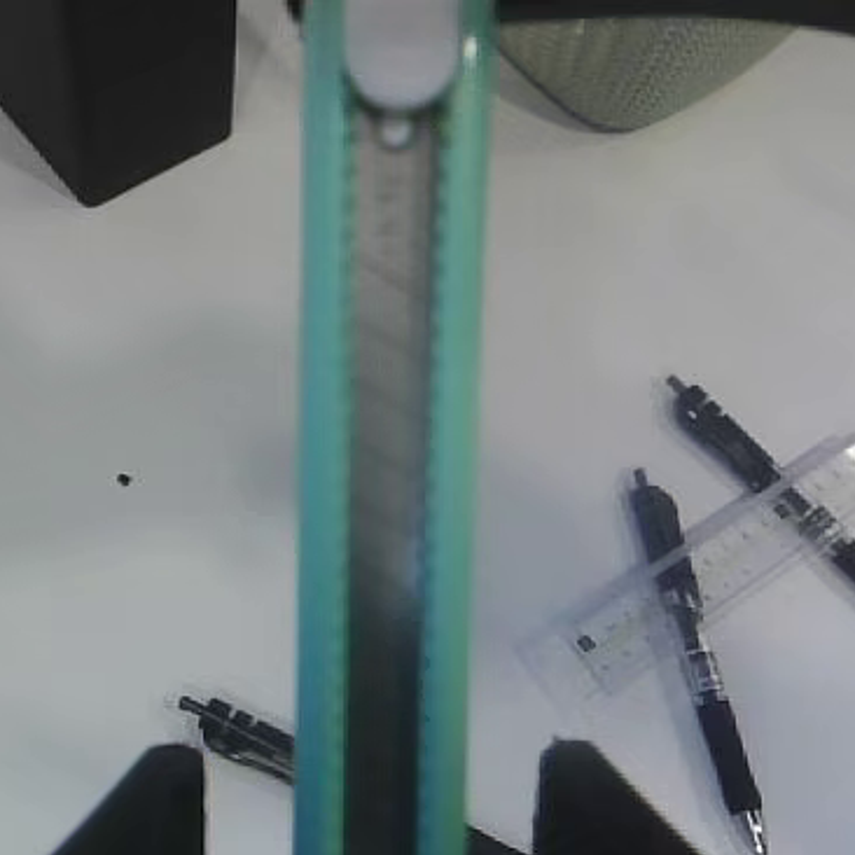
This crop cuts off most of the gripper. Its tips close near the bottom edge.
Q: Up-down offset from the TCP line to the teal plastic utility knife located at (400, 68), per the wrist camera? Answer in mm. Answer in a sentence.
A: In the gripper's frame, the teal plastic utility knife's up/down displacement from the approach line is 74 millimeters up.
